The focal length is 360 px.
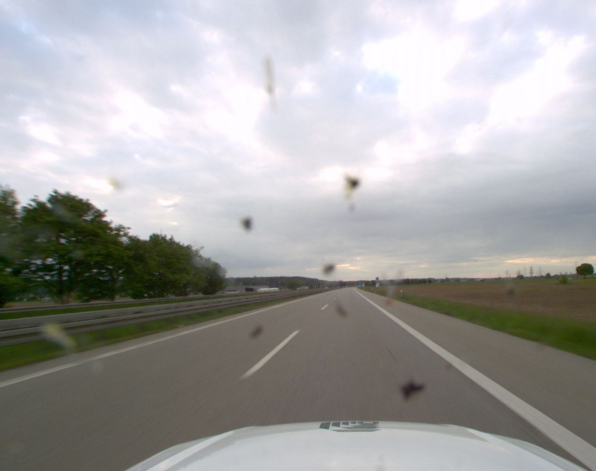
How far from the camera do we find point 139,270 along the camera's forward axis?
159 feet

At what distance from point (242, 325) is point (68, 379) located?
8783 mm

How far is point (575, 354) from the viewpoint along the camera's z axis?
687 centimetres

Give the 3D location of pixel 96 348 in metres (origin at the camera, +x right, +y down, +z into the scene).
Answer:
(-5.21, 2.96, 10.02)

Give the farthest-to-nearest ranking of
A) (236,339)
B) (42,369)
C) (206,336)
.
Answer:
1. (206,336)
2. (236,339)
3. (42,369)

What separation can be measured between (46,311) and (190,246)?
3993 cm

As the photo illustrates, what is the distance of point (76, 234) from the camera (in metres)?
39.1

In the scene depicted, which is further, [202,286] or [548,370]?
[202,286]

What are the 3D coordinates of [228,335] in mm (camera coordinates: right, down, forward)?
(-2222, 3294, 12127)

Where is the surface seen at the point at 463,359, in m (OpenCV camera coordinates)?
(3.45, 2.52, 6.92)

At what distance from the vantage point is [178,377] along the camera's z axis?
6.44 meters

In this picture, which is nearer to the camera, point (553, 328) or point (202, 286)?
point (553, 328)

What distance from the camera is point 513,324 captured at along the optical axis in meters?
10.9

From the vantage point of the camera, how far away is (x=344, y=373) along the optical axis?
244 inches

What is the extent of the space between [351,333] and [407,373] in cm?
578

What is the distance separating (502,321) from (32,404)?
12765 millimetres

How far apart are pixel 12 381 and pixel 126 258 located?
41.1 meters

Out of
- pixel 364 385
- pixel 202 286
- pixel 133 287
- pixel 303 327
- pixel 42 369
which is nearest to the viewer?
pixel 364 385

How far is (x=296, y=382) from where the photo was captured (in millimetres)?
5684

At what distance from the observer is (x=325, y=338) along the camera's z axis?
1058 centimetres

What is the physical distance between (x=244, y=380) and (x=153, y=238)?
55.8 metres

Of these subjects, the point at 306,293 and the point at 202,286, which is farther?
the point at 202,286

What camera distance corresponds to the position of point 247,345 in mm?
9742
